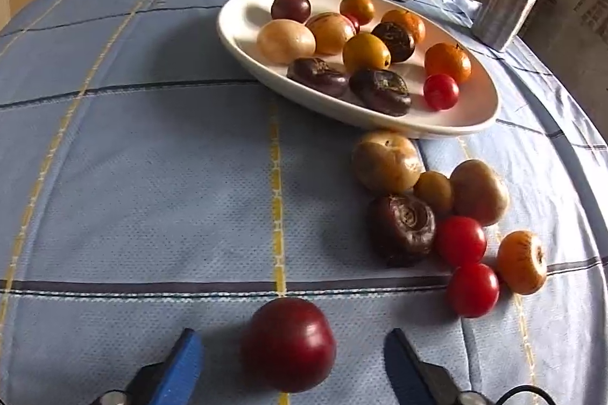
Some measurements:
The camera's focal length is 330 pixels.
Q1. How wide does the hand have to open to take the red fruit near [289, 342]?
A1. 4 cm

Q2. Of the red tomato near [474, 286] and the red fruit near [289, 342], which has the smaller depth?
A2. the red fruit

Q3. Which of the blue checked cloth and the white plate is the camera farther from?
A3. the white plate

